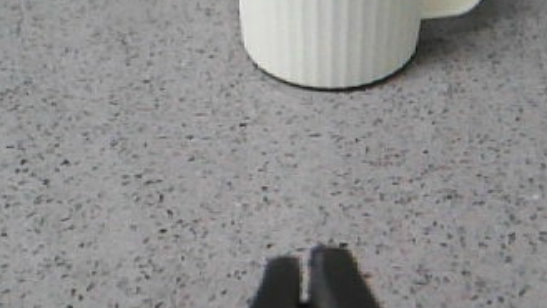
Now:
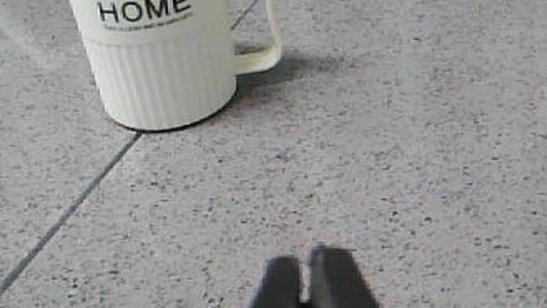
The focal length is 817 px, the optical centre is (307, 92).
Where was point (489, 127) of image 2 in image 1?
[139, 47]
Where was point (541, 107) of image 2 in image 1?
[197, 19]
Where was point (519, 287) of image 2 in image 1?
[174, 225]
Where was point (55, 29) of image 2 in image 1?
out of view
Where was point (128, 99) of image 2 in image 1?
out of view
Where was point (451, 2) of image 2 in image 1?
out of view
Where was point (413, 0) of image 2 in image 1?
out of view
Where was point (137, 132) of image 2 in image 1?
out of view
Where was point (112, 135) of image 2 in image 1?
out of view
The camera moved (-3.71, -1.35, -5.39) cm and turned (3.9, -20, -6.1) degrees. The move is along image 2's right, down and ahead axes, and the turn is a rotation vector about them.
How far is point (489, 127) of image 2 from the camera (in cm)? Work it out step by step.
Same point in image 1: (139, 47)
Lens distortion: small
Corrected for the turn = (139, 47) rotated by (-3.9, 20, 6.1) degrees = (430, 101)
Shift in x = 430 - 489 = -59 px
Pixels from centre = 430 - 307 = 123 px
Depth = (focal length · move right - pixels from centre · move ahead) / shift = (817 · (-3.71) - 123 · (-5.39)) / (-59) = (-3031.07 - (-662.97)) / (-59) = -2368.1 / (-59) = 40.1 cm
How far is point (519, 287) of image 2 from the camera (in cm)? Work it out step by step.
Same point in image 1: (174, 225)
Lens distortion: small
Corrected for the turn = (174, 225) rotated by (-3.9, 20, 6.1) degrees = (445, 284)
Shift in x = 445 - 519 = -74 px
Pixels from centre = 445 - 307 = 138 px
Depth = (focal length · move right - pixels from centre · move ahead) / shift = (817 · (-3.71) - 138 · (-5.39)) / (-74) = (-3031.07 - (-743.82)) / (-74) = -2287.25 / (-74) = 30.9 cm
